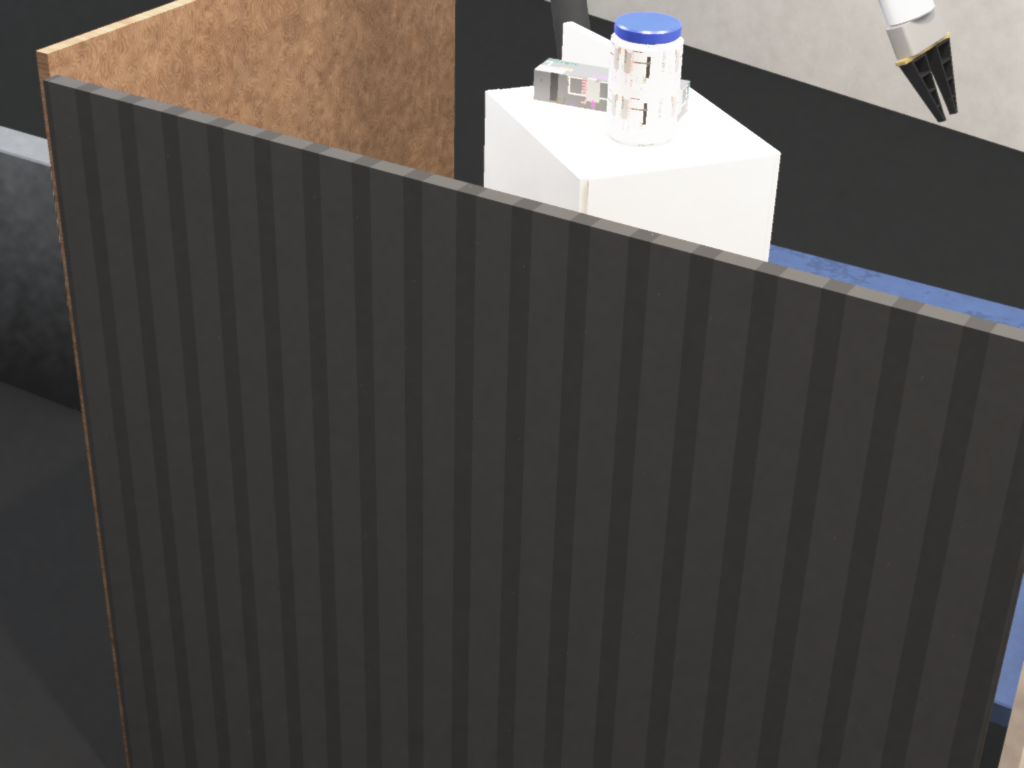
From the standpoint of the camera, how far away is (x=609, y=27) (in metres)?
6.404

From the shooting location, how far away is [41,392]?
3796 millimetres

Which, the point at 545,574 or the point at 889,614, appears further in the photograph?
the point at 545,574

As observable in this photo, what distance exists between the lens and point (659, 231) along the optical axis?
70.71 inches

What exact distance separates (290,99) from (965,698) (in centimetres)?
152.2

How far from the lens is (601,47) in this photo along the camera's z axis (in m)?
2.142

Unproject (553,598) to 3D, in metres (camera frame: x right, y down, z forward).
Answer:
(0.040, 0.209, 1.556)

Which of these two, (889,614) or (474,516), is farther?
(474,516)

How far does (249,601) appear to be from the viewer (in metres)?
1.809

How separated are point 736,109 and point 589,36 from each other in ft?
11.705

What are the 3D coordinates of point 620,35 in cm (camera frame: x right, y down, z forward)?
(12.0, -38.5, 176.8)

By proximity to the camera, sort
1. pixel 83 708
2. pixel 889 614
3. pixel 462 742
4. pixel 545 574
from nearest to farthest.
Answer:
pixel 889 614
pixel 545 574
pixel 462 742
pixel 83 708

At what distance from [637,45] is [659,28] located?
0.031 meters

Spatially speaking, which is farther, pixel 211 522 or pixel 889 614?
pixel 211 522

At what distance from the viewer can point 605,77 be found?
190.0 centimetres

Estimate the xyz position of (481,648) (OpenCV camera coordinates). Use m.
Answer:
(-0.031, 0.271, 1.640)

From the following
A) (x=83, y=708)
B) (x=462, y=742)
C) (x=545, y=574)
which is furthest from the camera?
(x=83, y=708)

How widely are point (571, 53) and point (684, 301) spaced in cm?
96.4

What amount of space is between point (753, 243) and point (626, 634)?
54.6 cm

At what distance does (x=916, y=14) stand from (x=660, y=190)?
2.356 ft

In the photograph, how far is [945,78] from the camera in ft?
7.650

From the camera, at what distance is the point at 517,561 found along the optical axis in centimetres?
156.0

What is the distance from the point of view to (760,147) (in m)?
1.823
